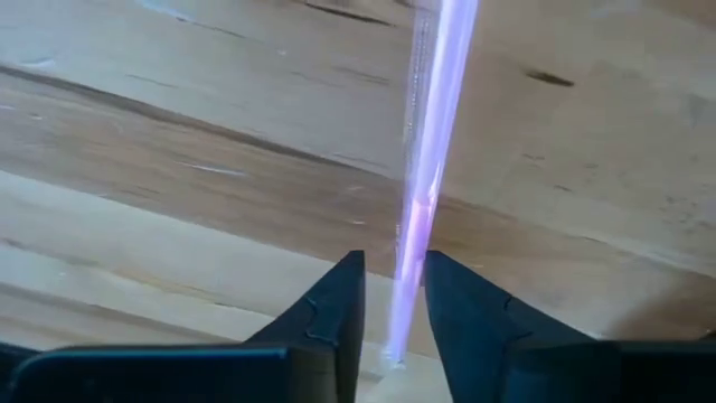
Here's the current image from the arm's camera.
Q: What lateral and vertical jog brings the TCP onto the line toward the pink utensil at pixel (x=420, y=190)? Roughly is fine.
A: 0 in to the right, 1 in up
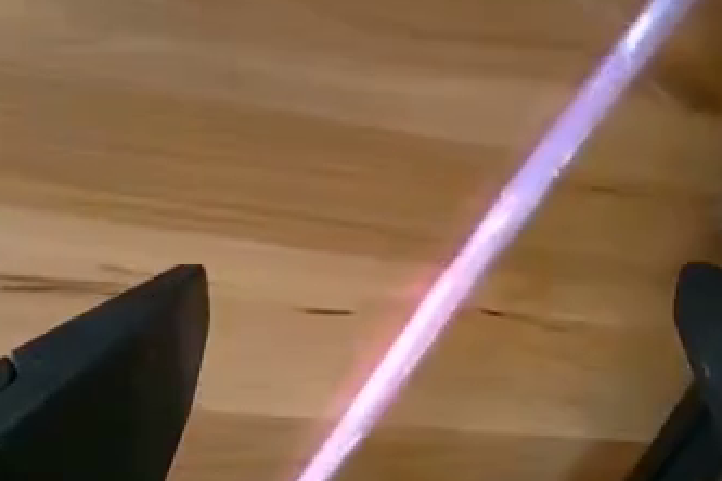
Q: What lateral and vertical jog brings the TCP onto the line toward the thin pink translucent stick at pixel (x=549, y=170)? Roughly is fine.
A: 1 in to the right, 0 in up
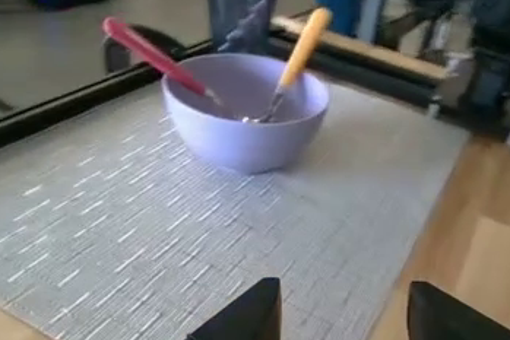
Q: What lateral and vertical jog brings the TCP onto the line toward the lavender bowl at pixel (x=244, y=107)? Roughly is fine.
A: 3 in to the left, 0 in up
